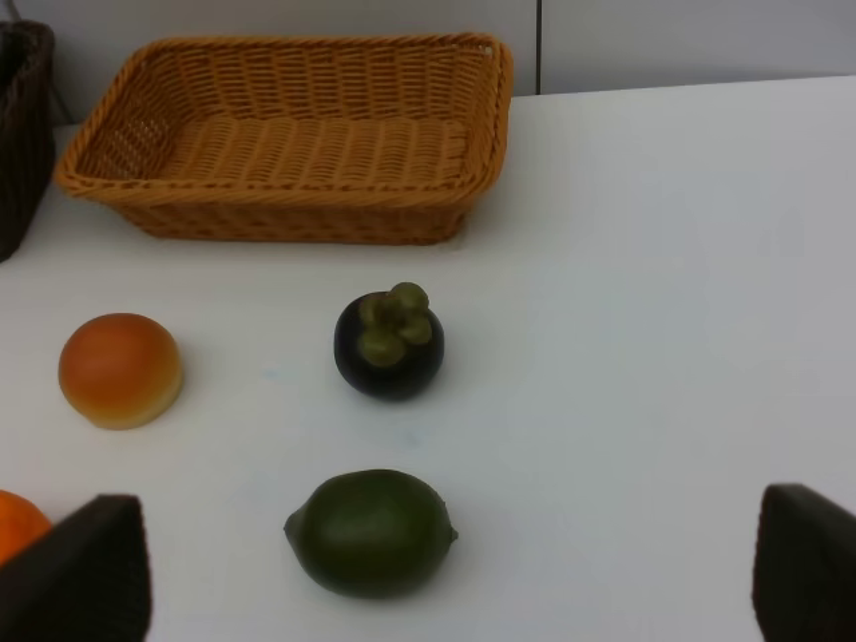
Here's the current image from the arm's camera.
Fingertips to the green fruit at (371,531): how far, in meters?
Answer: I estimate 0.252 meters.
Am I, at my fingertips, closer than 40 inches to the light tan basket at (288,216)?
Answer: yes
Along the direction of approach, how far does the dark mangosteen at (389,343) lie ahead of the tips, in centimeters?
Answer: Roughly 29.8 centimeters ahead of the tips.
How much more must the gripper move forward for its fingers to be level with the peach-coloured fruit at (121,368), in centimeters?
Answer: That'd be 30.9 centimeters.
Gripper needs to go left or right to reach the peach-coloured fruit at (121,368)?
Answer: For the peach-coloured fruit at (121,368), it's left.
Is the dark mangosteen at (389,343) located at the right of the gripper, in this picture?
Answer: no
